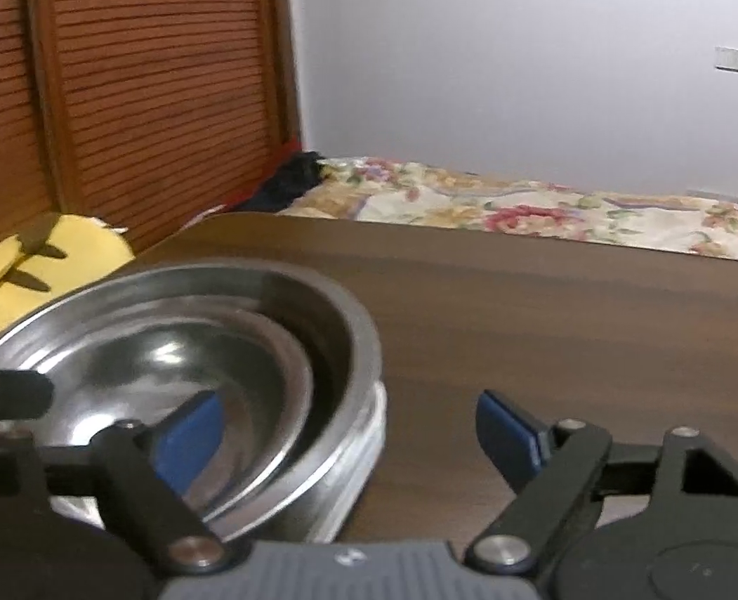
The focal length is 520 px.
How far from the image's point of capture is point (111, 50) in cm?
84.1

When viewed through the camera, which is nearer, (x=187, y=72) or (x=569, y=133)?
(x=187, y=72)

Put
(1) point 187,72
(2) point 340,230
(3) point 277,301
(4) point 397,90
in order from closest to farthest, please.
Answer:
(3) point 277,301
(2) point 340,230
(1) point 187,72
(4) point 397,90

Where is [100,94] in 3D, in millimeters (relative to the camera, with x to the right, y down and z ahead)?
(-512, -390, 847)

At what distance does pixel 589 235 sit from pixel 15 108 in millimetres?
1219

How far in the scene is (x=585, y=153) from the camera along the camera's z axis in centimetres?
195.6

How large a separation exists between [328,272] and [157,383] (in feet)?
0.719

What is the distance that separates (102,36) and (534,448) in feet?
3.421

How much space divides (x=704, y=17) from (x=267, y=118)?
1.696 metres

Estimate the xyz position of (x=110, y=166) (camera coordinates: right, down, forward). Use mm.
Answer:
(-507, -259, 911)

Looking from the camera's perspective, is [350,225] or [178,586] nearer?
[178,586]

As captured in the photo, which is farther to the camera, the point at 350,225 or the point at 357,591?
the point at 350,225

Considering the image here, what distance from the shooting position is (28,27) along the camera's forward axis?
0.680 m

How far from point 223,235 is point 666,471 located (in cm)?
47.6

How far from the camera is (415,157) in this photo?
2.282 m

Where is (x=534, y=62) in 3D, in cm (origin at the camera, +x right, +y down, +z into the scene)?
(67.4, -94.8, 187.0)

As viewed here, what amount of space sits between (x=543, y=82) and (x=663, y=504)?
2149 millimetres

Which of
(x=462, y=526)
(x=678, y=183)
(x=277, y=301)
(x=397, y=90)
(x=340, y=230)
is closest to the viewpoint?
(x=462, y=526)

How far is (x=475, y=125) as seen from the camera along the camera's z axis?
2.100 meters

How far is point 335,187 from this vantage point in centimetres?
135.1

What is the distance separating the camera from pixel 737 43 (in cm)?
146.9

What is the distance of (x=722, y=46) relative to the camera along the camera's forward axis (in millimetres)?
1506

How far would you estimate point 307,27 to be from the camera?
2186 millimetres
